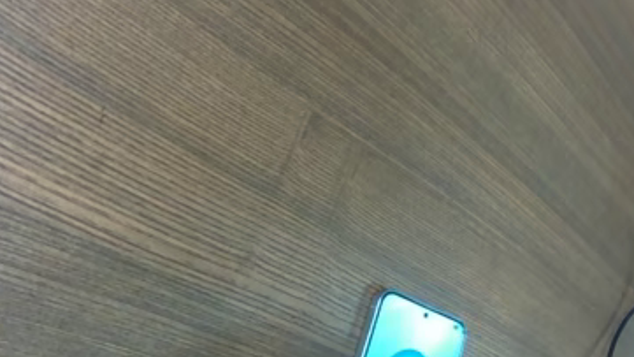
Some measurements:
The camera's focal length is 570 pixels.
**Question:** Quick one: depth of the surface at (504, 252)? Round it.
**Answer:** 15 inches

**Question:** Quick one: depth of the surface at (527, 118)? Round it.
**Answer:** 16 inches

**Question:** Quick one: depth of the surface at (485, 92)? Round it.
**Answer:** 15 inches

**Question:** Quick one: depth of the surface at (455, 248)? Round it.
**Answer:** 14 inches

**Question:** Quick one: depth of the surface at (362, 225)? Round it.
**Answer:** 12 inches

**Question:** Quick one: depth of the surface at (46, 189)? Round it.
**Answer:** 8 inches

